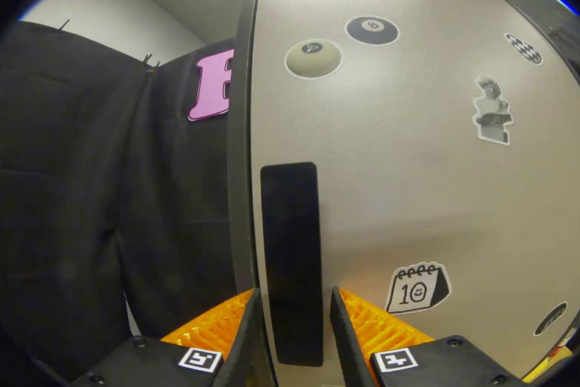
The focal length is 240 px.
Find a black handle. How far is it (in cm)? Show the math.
Pixel: (290, 263)
Edges: (265, 267), (321, 264)
Size in the image = sqrt((321 - 265)**2 + (267 - 264)**2) = 56 px
Physical size ~ 3.8 cm
Depth = focal length * physical size / size in the image = 240 * 3.8 / 56 = 16.3 cm
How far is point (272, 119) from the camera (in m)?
0.17
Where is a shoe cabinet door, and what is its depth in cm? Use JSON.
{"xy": [414, 179], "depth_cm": 14.7}
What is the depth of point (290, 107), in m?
0.17
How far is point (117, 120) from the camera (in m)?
0.69
